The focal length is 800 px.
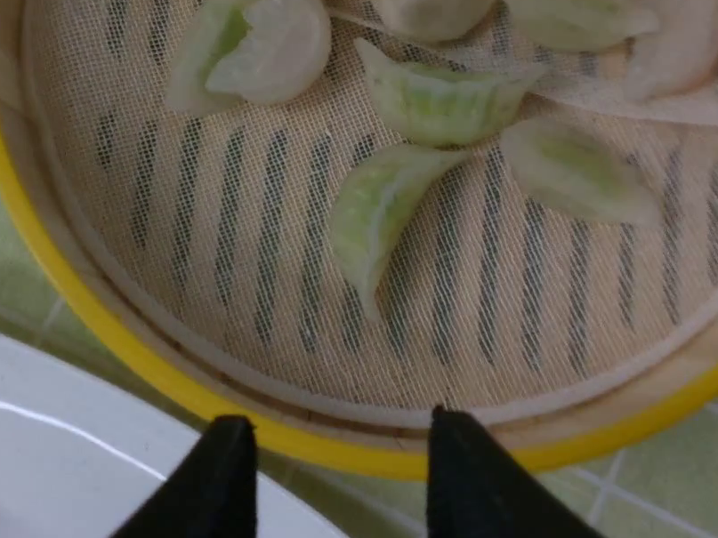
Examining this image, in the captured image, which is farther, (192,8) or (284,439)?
(192,8)

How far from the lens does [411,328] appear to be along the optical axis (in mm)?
243

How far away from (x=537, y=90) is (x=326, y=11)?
0.07m

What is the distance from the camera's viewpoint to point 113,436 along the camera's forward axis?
0.24 m

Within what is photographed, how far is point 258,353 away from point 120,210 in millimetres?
60

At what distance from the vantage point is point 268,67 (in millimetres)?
240

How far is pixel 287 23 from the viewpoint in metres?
0.24

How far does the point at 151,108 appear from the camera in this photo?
0.799 feet

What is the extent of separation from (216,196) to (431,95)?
72 millimetres

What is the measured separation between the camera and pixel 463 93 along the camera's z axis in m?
0.24

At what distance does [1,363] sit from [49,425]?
24 millimetres

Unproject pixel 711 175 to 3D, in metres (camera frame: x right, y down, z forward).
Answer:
(0.106, -0.028, 0.254)

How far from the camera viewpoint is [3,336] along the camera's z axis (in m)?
0.24

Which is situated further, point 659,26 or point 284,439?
point 659,26

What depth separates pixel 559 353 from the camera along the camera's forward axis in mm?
242

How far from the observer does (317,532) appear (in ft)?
0.77

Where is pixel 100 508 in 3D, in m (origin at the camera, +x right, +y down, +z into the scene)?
(-0.076, 0.070, 0.234)

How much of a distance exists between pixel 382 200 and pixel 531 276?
0.05 meters

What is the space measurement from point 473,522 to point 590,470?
206 millimetres

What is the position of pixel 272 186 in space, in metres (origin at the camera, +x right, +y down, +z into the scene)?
(-0.026, -0.025, 0.245)
